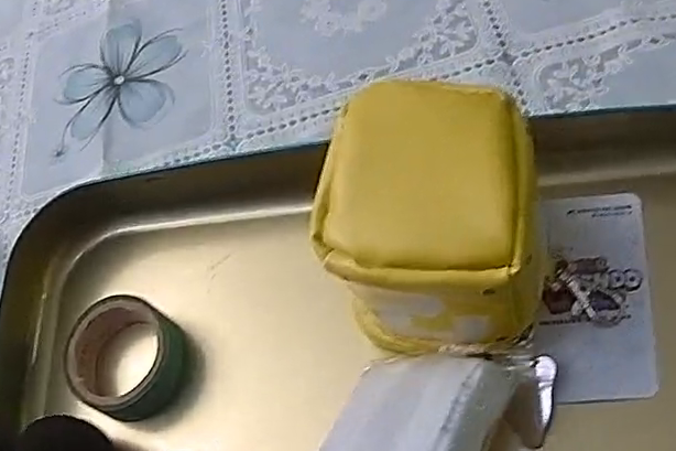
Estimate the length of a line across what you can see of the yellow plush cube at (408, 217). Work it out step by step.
Physical size ≈ 6.8 cm
Edge pixels: (310, 221), (538, 213)
Size in pixels = √((538 − 310)² + (221 − 213)²) = 228 px
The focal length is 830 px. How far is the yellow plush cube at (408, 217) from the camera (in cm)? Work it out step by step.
Depth = focal length × physical size ÷ size in pixels = 830 × 6.8 ÷ 228 = 24.8 cm
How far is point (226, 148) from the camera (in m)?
0.37
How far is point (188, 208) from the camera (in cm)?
34.2
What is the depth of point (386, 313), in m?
0.27
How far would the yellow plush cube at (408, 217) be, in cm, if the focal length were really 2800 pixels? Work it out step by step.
Depth = focal length × physical size ÷ size in pixels = 2800 × 6.8 ÷ 228 = 83.5 cm
